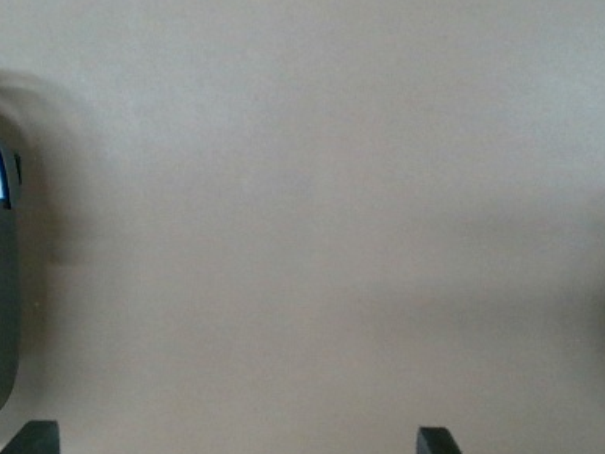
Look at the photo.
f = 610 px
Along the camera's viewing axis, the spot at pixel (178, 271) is 64.7 cm out.
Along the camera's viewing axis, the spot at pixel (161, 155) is 63.2 cm out.
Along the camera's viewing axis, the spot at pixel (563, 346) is 64.6 cm out.
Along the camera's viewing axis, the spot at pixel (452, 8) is 60.7 cm out.
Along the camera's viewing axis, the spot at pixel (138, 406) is 66.8 cm out.
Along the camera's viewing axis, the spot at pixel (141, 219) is 64.1 cm out.
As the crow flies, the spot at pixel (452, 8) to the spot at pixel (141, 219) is 38.4 cm.
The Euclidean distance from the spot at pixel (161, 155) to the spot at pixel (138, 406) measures 28.0 cm.
